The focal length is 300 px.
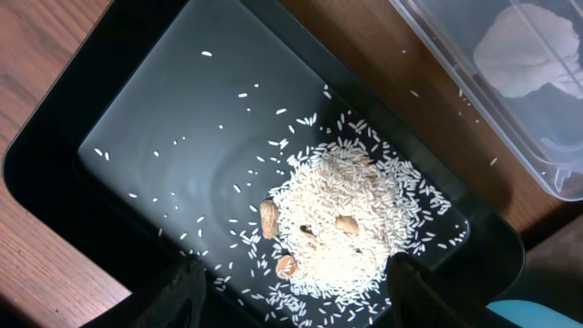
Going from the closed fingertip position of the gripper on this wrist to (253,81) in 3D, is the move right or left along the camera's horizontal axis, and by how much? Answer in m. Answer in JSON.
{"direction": "left", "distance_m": 0.025}

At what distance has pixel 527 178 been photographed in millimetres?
201

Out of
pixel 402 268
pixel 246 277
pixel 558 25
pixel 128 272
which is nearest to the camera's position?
pixel 402 268

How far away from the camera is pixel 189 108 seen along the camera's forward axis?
19.8cm

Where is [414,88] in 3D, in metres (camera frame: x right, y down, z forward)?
(0.079, -0.049, 0.193)

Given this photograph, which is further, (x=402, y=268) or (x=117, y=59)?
(x=117, y=59)

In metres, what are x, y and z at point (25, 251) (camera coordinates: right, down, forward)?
(-0.208, 0.068, 0.227)

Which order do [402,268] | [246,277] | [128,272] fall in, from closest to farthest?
[402,268] < [128,272] < [246,277]

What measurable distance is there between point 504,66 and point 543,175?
3.16 inches

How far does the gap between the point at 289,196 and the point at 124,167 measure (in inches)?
4.66

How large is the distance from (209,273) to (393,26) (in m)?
0.213

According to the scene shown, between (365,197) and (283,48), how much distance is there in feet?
0.361

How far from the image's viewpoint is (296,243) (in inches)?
8.27

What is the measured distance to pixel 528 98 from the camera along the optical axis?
0.183 metres

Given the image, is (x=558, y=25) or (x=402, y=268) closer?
(x=402, y=268)

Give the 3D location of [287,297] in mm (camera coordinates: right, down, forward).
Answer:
(-5, 100, 222)

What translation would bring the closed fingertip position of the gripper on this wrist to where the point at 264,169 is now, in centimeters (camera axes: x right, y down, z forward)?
(-1.9, -3.0, 10.8)

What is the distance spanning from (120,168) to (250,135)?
97 mm

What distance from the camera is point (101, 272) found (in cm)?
22.8

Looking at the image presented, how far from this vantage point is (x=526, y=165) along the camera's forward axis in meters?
0.194

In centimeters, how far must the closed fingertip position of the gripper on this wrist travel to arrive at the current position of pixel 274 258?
12.6

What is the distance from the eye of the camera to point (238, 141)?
201 mm

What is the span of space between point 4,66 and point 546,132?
361 millimetres

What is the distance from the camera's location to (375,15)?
18.4cm

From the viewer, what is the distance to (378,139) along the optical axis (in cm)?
19.7

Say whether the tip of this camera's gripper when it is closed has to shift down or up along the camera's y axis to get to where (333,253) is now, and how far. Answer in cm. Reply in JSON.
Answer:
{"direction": "down", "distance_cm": 2.8}
